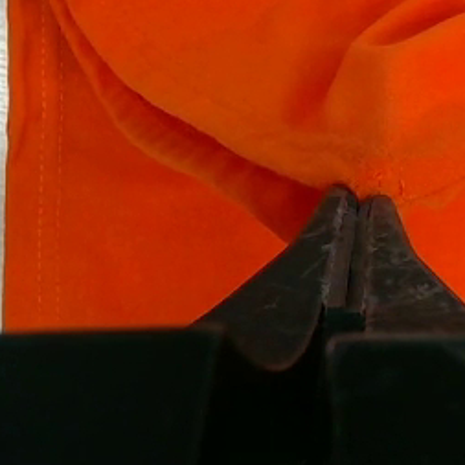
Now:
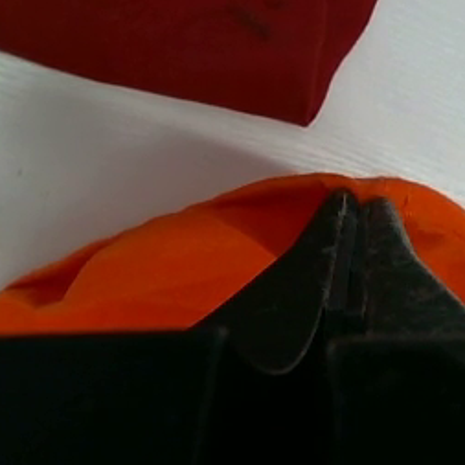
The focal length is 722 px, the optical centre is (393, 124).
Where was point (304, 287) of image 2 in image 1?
on the gripper
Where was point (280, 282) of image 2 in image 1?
on the gripper
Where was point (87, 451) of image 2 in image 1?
on the gripper
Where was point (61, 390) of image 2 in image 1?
on the gripper
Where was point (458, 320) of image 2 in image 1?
on the gripper
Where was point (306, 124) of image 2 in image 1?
out of view
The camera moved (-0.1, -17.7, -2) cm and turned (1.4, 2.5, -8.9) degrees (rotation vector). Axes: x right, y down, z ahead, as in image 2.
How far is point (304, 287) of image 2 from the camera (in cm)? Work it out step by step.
Same point in image 1: it moves with the camera, so can't triangulate
Estimated depth ≈ 9.2 cm
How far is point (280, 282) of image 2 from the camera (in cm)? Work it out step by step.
Same point in image 1: it moves with the camera, so can't triangulate
Estimated depth ≈ 9.5 cm
